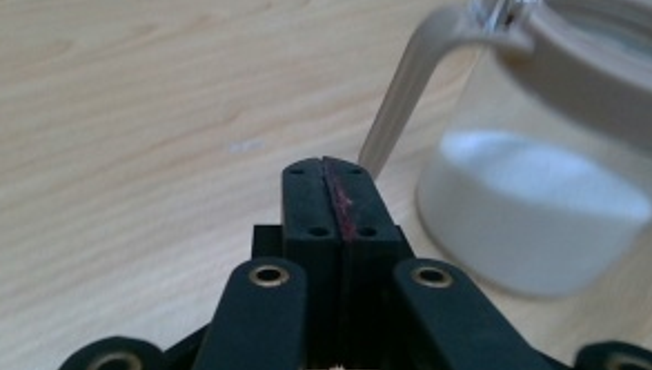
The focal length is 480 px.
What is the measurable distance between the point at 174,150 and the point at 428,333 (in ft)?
0.55

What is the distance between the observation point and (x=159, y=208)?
183mm

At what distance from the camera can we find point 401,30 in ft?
1.09

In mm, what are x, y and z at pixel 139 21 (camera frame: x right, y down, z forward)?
(-111, -97, 274)

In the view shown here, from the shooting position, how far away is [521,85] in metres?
0.15

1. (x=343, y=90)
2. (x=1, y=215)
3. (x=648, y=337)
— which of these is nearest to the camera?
(x=1, y=215)

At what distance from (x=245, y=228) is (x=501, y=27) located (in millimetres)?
111

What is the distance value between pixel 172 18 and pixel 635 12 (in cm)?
23.0

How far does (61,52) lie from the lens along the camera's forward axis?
23.8 centimetres

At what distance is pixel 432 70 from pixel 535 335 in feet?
0.34

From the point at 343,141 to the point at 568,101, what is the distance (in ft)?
0.37

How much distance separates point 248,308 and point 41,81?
8.28 inches

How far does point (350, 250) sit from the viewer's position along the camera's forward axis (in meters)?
0.08

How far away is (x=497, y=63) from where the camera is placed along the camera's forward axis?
0.16 m

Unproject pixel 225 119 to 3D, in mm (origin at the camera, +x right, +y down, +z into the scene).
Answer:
(-49, -32, 229)

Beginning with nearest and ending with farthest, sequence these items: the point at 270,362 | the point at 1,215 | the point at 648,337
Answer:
the point at 270,362 → the point at 1,215 → the point at 648,337

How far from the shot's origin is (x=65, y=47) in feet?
0.79

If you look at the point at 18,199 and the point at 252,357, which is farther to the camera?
the point at 18,199

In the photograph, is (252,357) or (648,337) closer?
(252,357)

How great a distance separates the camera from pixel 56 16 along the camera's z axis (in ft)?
0.85

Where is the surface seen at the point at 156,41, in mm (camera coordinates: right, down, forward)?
(-96, -81, 263)

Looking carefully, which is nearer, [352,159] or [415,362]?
[415,362]

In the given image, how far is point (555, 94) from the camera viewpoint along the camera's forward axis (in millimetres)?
142
